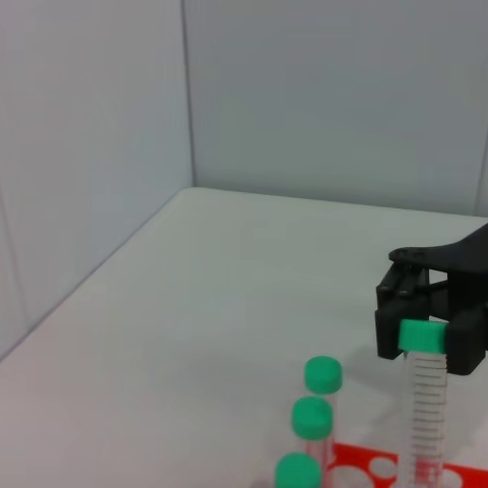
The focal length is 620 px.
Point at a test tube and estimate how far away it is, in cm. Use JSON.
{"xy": [298, 470], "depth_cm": 26.8}
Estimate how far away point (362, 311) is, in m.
0.584
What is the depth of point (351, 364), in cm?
51.6
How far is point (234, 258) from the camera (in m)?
0.665
